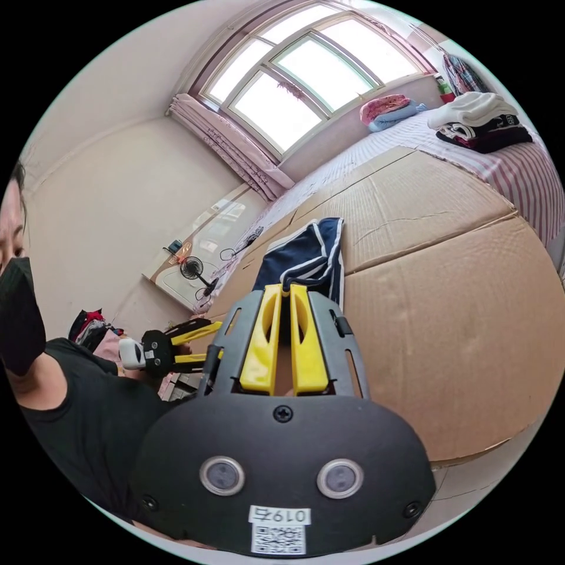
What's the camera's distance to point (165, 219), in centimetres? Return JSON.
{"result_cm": 201}
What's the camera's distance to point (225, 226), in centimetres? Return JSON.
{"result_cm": 257}
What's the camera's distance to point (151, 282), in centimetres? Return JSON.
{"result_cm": 174}
